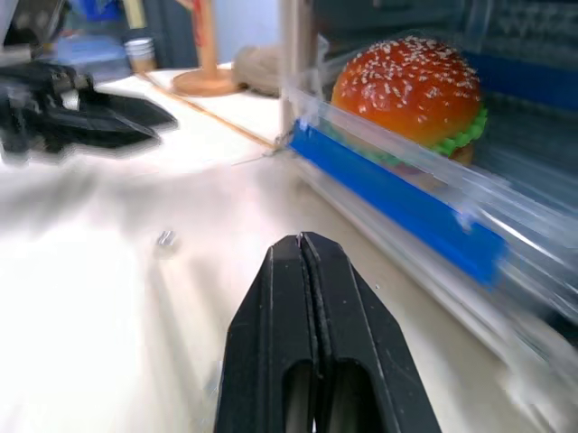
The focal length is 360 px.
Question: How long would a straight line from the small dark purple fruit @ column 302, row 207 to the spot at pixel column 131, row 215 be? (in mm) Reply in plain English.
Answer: There isn't a small dark purple fruit in this view.

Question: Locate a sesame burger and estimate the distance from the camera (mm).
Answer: column 411, row 90, 209 millimetres

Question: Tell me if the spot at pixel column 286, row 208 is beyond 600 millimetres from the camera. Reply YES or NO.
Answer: NO

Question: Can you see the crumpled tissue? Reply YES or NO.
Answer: NO

